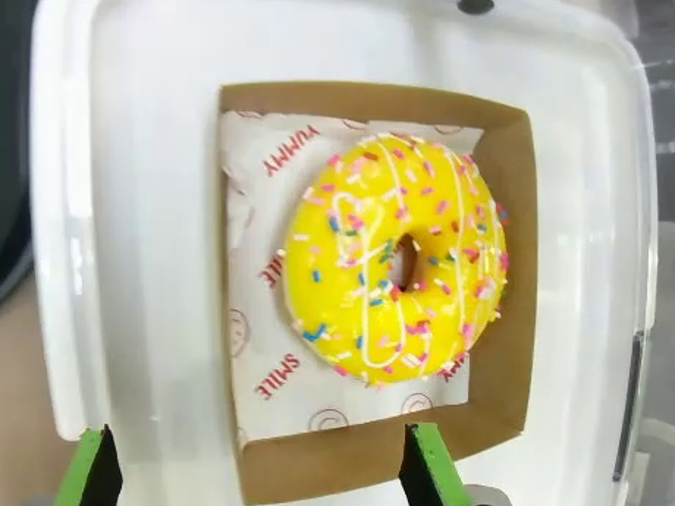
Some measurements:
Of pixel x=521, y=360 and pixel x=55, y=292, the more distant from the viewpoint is pixel x=521, y=360.
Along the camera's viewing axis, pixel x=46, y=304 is 16.1 centimeters out.
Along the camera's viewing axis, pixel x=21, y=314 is 17.1 centimeters out.
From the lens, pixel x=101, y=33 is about 17.8 centimeters away.
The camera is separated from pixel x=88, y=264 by 16.8 centimeters.
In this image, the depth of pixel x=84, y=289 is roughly 16.7 centimeters.
